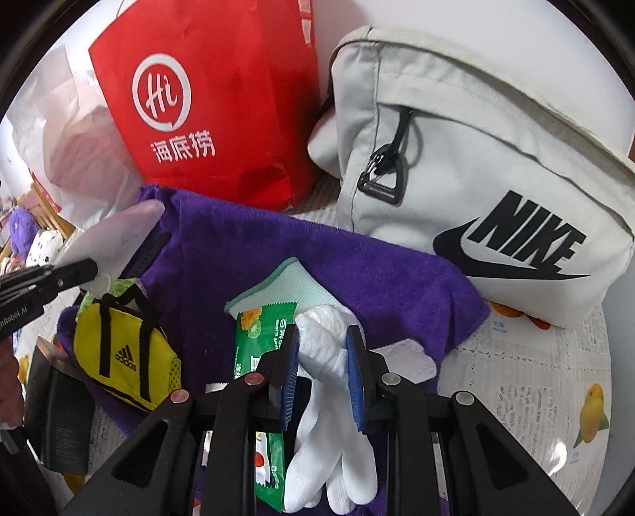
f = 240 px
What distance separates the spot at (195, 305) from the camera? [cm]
approximately 18.5 cm
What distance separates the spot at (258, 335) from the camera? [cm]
approximately 14.2 cm
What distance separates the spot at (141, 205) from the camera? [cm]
approximately 17.2 cm
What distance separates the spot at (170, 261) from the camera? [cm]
approximately 21.5 cm
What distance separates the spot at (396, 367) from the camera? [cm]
approximately 11.3 cm
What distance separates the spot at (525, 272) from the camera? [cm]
approximately 12.8 cm
